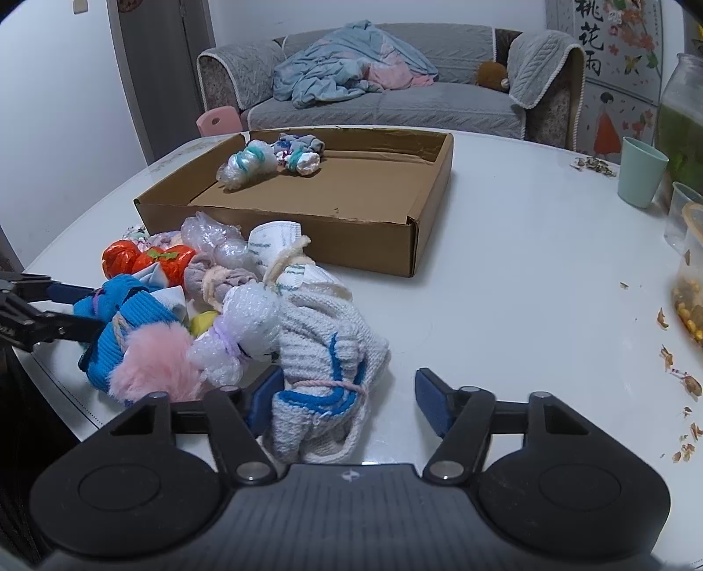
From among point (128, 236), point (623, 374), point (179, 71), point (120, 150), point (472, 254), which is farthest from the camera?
point (179, 71)

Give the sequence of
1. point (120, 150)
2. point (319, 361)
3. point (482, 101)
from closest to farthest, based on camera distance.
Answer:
point (319, 361) → point (482, 101) → point (120, 150)

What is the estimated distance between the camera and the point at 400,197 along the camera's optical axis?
0.317m

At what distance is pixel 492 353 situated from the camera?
0.592 feet

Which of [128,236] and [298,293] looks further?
[128,236]

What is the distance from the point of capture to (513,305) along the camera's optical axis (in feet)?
0.673

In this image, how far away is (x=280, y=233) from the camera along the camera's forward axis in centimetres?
22.0

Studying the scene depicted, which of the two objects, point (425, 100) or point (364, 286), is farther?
point (425, 100)

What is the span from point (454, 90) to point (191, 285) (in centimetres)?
140.5

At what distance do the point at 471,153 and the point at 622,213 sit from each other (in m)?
0.229

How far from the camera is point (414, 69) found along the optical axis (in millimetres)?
1274

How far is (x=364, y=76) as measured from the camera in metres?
1.169

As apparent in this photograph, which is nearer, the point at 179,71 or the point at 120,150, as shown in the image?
the point at 120,150

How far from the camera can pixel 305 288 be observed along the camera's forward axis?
0.174m

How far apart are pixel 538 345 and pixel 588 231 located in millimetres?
179

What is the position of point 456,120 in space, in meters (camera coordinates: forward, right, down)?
(1.009, 0.387, -0.648)

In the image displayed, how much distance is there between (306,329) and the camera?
0.459 ft

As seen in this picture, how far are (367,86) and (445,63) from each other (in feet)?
1.652

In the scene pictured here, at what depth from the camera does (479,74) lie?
1200mm

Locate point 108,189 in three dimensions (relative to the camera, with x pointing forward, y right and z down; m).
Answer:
(1.137, -1.111, -0.509)

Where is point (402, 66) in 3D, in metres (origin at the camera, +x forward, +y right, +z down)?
(1.241, 0.248, -1.097)

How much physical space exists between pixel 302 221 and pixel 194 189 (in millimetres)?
250

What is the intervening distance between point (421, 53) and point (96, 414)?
1794 mm
